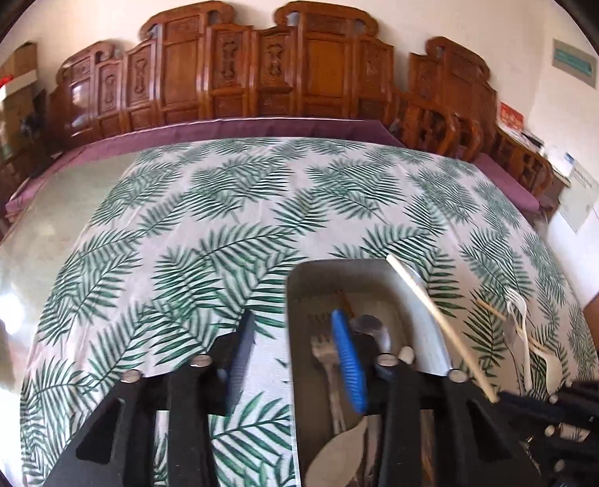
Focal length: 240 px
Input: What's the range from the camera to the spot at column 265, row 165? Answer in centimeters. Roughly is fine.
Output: It's roughly 43 centimeters from the lens.
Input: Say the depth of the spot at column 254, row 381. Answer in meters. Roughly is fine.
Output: 0.18 meters.
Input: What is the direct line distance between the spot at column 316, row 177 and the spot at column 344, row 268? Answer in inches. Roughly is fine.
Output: About 9 inches apart.
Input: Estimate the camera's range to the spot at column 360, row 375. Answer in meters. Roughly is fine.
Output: I'd say 0.08 meters.
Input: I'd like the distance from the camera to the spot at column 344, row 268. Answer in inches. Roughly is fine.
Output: Looks like 8 inches.
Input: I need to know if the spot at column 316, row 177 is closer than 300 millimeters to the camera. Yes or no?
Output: no
